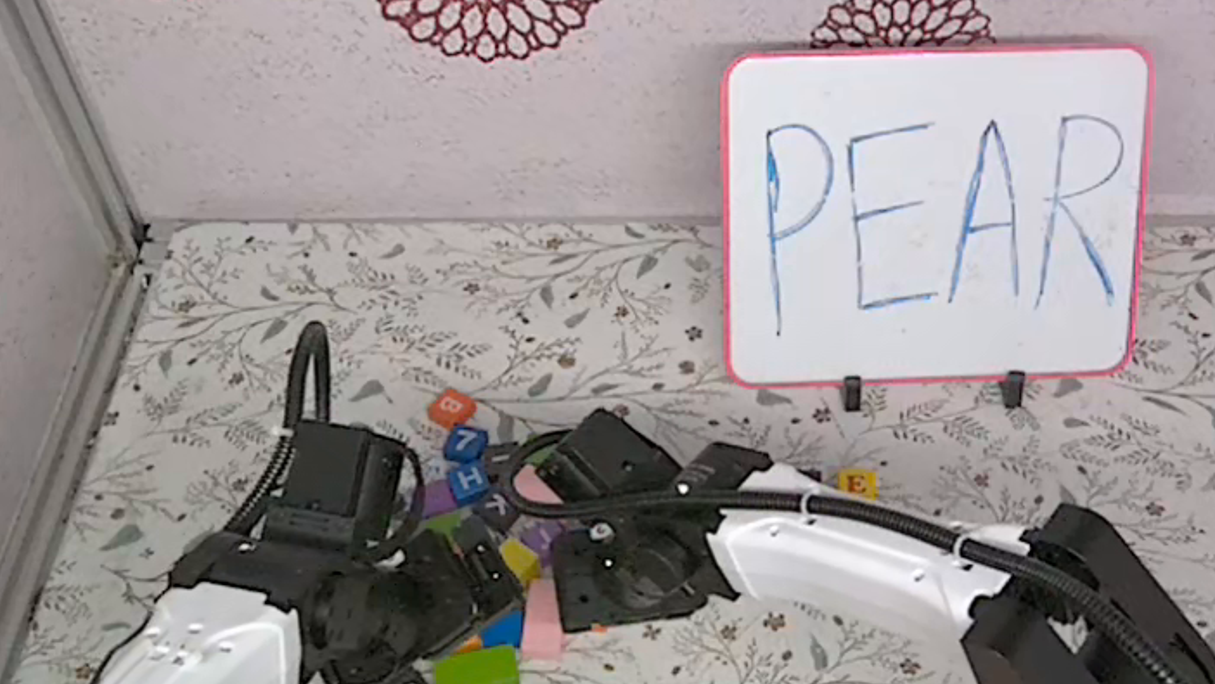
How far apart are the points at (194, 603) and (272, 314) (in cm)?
62.1
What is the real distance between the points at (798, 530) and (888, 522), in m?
0.054
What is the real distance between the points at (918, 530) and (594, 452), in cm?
22.5
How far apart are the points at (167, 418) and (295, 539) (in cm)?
47.4
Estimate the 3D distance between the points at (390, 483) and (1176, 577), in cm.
62.4
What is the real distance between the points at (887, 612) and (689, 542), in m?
0.121
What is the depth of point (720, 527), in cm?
69.6
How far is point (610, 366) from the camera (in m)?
1.136
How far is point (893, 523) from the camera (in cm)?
63.6
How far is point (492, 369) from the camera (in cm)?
113.3
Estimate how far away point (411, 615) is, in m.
0.760
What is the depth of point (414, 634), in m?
0.767
